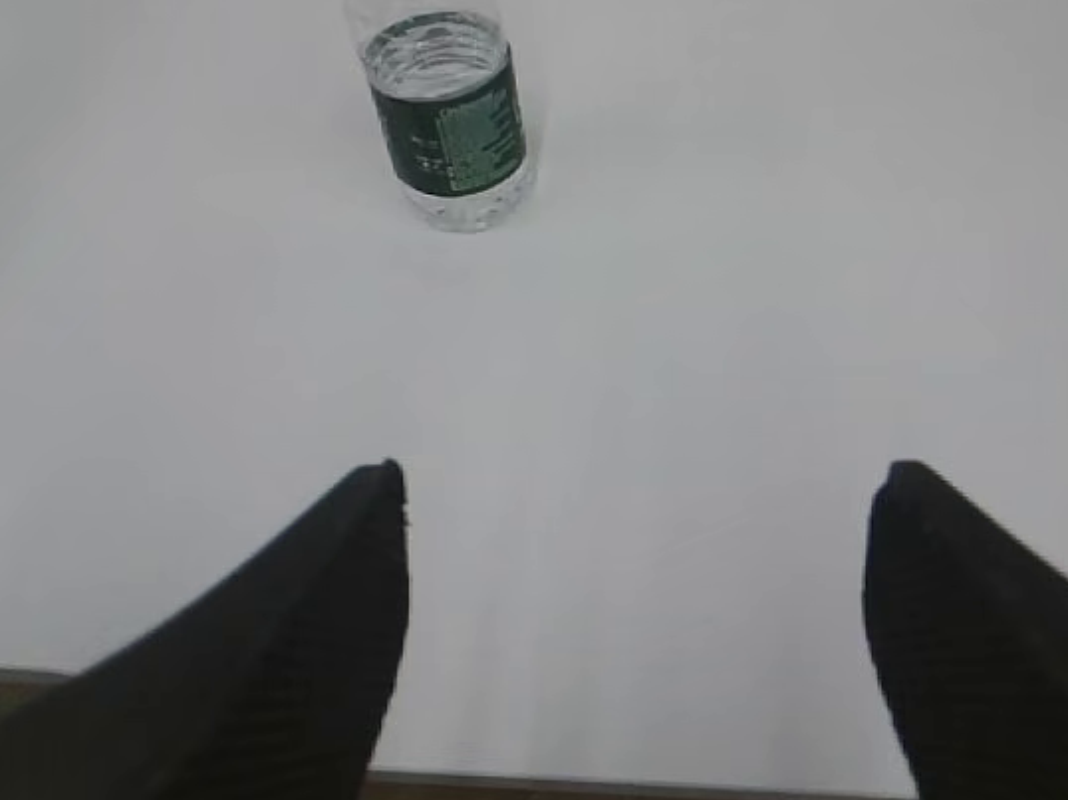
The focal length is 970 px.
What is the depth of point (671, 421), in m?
0.381
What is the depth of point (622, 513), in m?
0.358
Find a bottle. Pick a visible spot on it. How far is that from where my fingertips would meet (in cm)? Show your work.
Where the fingertips would meet: pixel (630, 496), depth ≈ 12.1 cm
Bottle: pixel (421, 10), depth ≈ 36.5 cm
Forward = object depth − fingertip depth = 36.5 − 12.1 = 24.4 cm
Right of the fingertips ≈ -8.0 cm
Down from the fingertips ≈ -13.0 cm
Total distance = √(forward² + right² + down²) = √(24.4² + (-8.0)² + (-13.0)²) = 28.8 cm
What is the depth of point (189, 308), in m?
0.422
